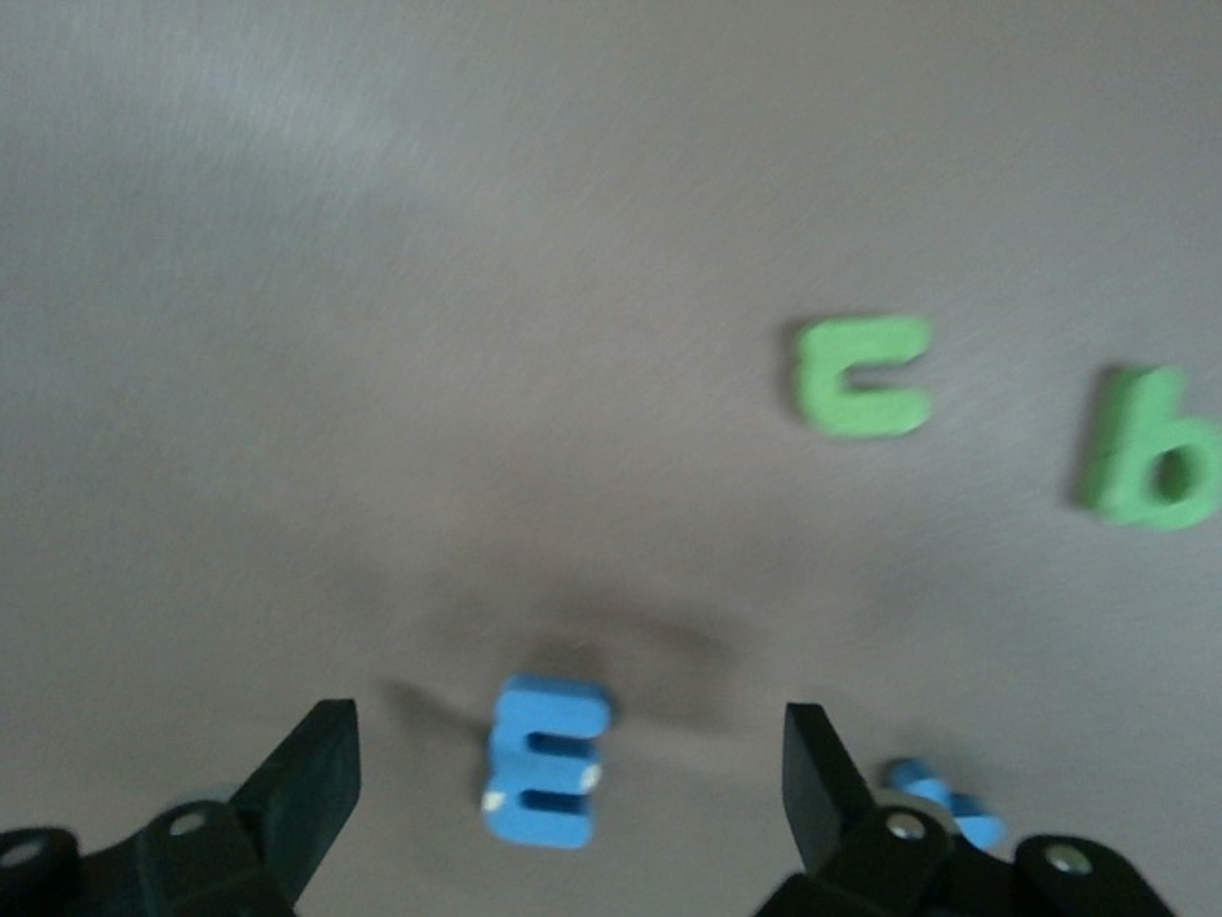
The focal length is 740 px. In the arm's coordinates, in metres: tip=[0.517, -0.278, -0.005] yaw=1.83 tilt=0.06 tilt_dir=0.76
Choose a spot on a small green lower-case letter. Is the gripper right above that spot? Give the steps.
Small green lower-case letter: pixel (1156, 463)
Going straight down, the gripper lands at: (570, 746)
Error right in the image ≈ 0.126 m
Error up in the image ≈ 0.061 m
Image right, in the arm's axes = (cos(yaw), sin(yaw)) = (cos(1.83), sin(1.83)) = (-0.256, 0.967)
Image up, in the arm's axes = (-sin(yaw), cos(yaw)) = (-0.967, -0.256)
Move = error right × image right + error up × image up = 0.126 × (-0.256, 0.967) + 0.061 × (-0.967, -0.256) = (-0.091, 0.106) m
Target = tip + move = (0.517, -0.278) + (-0.091, 0.106) = (0.426, -0.172) m
Distance to move = √((-0.091)² + 0.106²) = 0.140 m
Lined up (within 0.02 m)? 0.140 ≥ 0.02, so no
